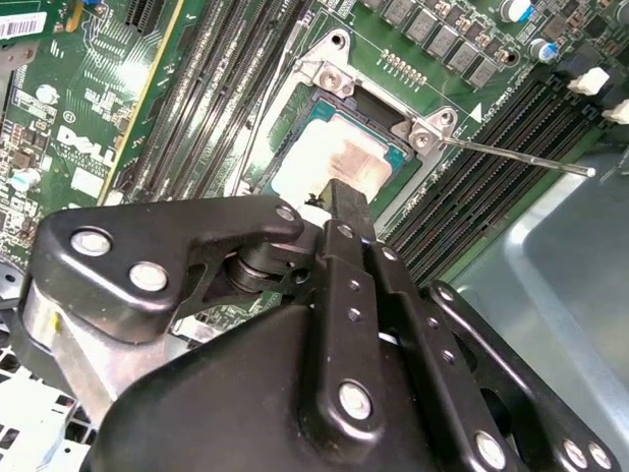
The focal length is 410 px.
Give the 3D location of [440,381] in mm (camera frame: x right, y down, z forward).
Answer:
(24, 27, 76)

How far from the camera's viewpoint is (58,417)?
0.770ft

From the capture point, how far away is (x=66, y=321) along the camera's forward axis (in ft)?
0.21

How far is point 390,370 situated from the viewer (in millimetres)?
82

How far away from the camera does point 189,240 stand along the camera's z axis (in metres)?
0.08

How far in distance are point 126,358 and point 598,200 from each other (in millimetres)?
186

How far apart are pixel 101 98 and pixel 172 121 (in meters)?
0.03

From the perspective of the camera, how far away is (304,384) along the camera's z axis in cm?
6.7

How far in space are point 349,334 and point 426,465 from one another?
0.081ft

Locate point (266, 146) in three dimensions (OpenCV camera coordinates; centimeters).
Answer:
(-2.1, -3.9, 17.8)

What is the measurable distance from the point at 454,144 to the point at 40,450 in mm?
267

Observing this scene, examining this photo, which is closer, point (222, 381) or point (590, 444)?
point (222, 381)

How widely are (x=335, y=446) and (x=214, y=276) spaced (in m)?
0.06

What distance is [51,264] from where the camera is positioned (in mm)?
63

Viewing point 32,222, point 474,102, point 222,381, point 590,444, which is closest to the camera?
point 222,381

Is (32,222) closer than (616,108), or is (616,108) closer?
(616,108)

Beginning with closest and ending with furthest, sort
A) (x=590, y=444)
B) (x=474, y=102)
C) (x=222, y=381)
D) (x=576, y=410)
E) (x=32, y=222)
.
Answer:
1. (x=222, y=381)
2. (x=590, y=444)
3. (x=576, y=410)
4. (x=474, y=102)
5. (x=32, y=222)

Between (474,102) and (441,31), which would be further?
(474,102)

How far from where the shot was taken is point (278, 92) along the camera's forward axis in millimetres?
166

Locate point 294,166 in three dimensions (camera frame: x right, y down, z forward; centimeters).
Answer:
(-0.9, -3.0, 17.6)

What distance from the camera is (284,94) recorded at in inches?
6.55

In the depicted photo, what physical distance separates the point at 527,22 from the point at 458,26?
0.03 m

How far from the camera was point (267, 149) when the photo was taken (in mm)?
179
